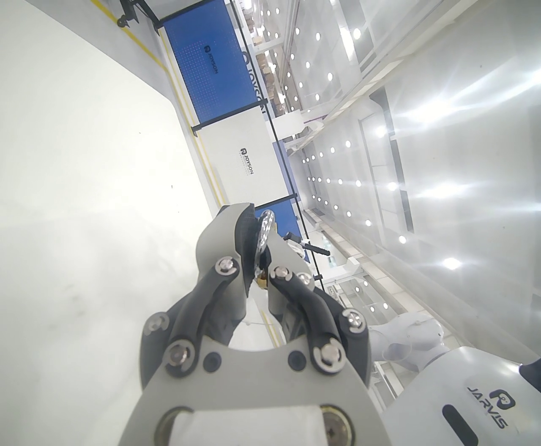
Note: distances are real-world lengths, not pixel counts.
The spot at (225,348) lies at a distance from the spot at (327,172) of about 303.0 in.
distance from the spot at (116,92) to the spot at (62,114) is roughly 6.4 in
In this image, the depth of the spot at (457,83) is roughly 120.0 in.
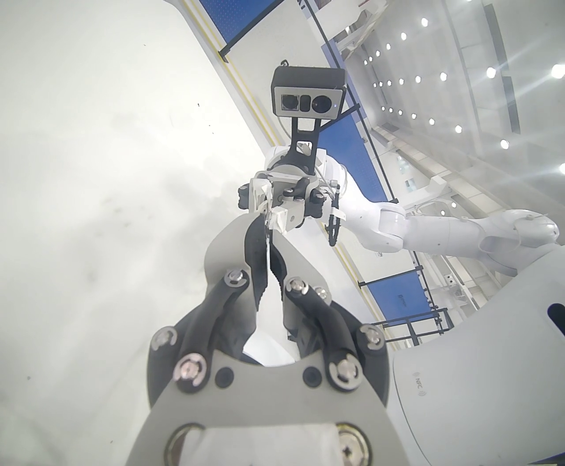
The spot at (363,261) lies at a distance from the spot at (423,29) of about 207.7 in.
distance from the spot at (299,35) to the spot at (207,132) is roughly 103.5 in
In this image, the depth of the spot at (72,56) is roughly 8.9 in.
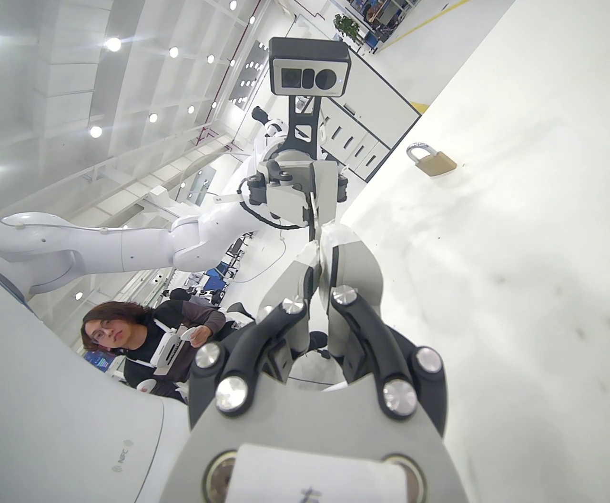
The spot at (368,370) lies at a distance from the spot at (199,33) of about 239.8 in.
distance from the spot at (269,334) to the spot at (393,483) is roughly 1.8 in
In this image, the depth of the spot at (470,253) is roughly 8.5 in.
